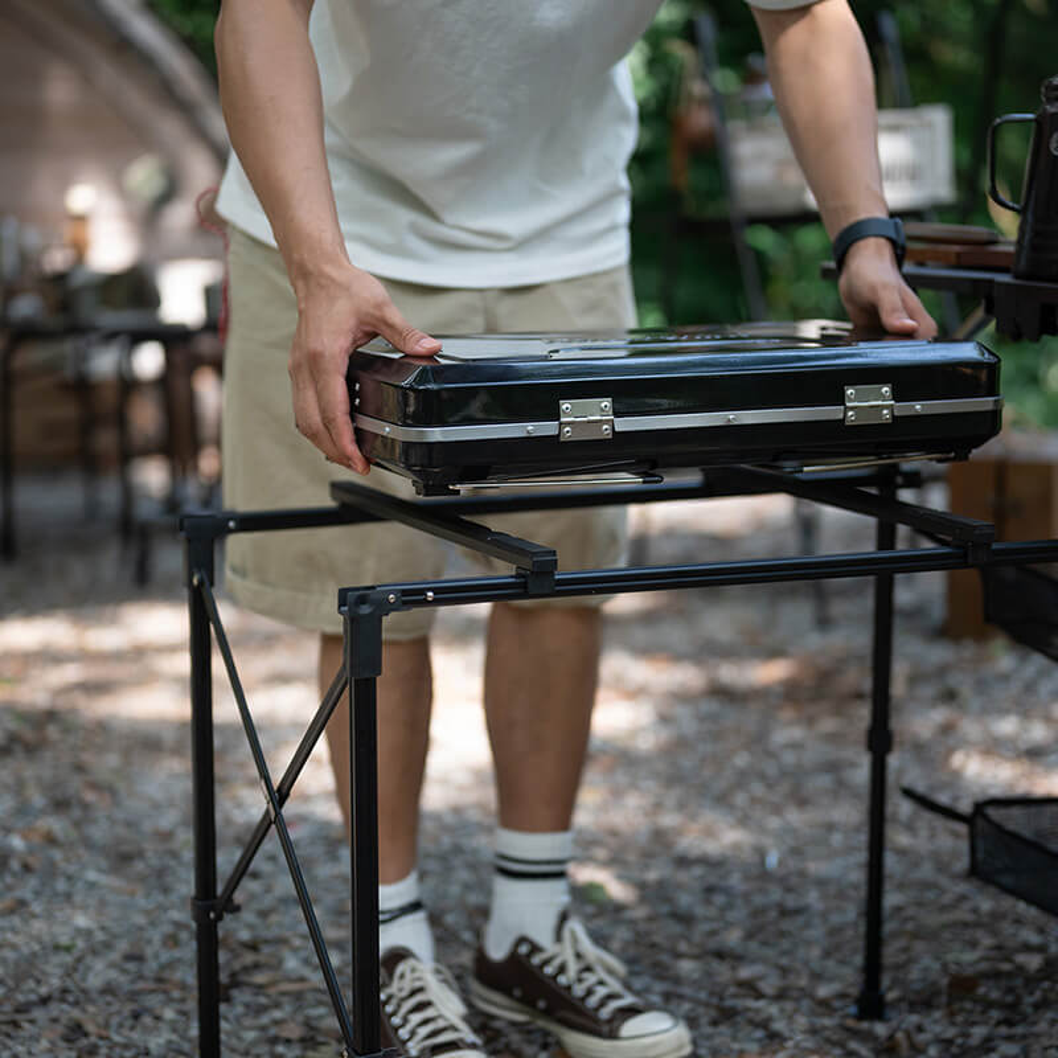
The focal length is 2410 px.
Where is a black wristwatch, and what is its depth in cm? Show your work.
Pixel: (870, 232)
Endpoints: (833, 244), (902, 232)
Size in pixels = sqrt((902 - 833)^2 + (244 - 232)^2) = 70 px
Real size: about 7.0 cm
Depth = focal length * real size / size in pixels = 2410 * 7.0 / 70 = 241.0 cm
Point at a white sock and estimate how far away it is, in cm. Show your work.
Pixel: (527, 889)
Endpoints: (503, 958), (544, 833)
Size in pixels = sqrt((544 - 503)^2 + (958 - 833)^2) = 132 px
Real size: about 14.7 cm
Depth = focal length * real size / size in pixels = 2410 * 14.7 / 132 = 268.4 cm
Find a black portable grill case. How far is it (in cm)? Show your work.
Pixel: (665, 401)
Endpoints: (353, 411), (999, 396)
Size in pixels = sqrt((999 - 353)^2 + (411 - 396)^2) = 646 px
Real size: about 55.3 cm
Depth = focal length * real size / size in pixels = 2410 * 55.3 / 646 = 206.3 cm
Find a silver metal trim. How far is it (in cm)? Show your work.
Pixel: (671, 423)
Endpoints: (364, 429), (999, 402)
Size in pixels = sqrt((999 - 364)^2 + (429 - 402)^2) = 636 px
Real size: about 54.1 cm
Depth = focal length * real size / size in pixels = 2410 * 54.1 / 636 = 205.0 cm
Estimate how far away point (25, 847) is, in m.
3.28
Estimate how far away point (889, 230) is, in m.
2.41
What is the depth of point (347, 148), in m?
2.49
